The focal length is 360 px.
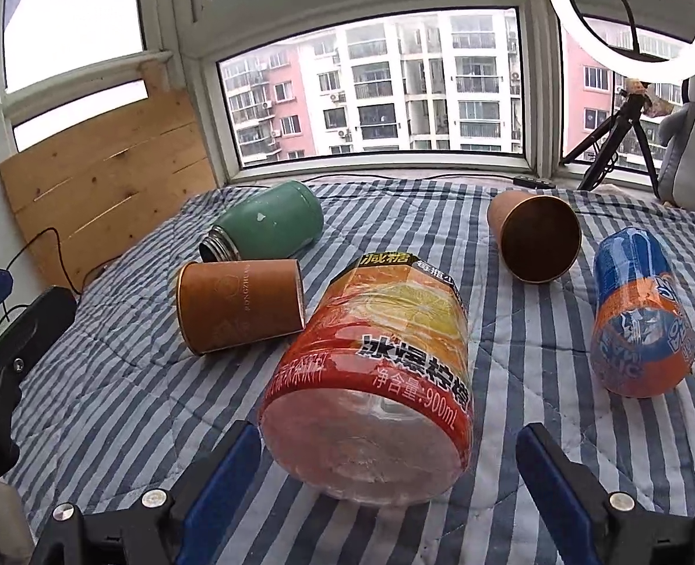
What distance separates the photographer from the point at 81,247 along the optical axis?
1.623 ft

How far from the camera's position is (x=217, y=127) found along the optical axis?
29.39 inches

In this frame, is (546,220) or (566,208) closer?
(566,208)

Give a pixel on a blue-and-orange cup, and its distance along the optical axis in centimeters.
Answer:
(642,313), 13.4 centimeters

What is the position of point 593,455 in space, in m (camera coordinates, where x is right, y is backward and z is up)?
(0.122, -0.133, -0.084)

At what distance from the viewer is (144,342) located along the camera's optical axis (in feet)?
0.970

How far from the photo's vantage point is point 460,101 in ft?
1.867

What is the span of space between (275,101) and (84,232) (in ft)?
1.530

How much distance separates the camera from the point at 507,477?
0.138 metres

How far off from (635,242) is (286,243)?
306mm

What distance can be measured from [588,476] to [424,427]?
0.052 metres

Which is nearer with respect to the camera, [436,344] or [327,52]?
[436,344]

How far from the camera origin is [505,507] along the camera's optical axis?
12.5 cm

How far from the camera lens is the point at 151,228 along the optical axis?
63.1 centimetres

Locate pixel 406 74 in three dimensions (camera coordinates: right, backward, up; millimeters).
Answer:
(96, -579, 387)

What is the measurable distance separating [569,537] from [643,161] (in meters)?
0.651

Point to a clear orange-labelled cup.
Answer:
(380,371)

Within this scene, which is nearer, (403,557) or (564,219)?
(403,557)

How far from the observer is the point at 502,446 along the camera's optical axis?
153mm
